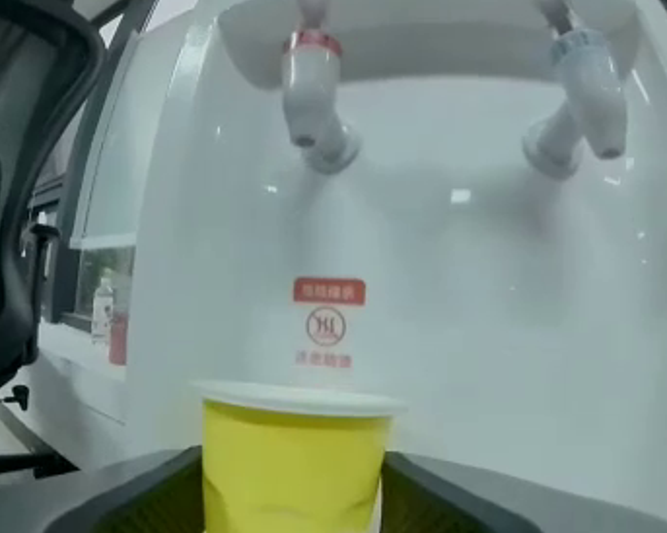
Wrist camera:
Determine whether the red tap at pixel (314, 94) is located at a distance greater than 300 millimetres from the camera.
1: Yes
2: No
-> 2: No
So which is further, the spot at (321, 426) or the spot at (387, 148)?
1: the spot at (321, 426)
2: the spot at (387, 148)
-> 2: the spot at (387, 148)
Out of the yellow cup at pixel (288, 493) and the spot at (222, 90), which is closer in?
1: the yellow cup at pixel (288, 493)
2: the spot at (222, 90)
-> 1: the yellow cup at pixel (288, 493)
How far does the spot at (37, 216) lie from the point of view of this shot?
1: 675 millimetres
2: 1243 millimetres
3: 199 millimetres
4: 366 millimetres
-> 2: 1243 millimetres
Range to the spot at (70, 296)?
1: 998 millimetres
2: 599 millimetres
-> 1: 998 millimetres
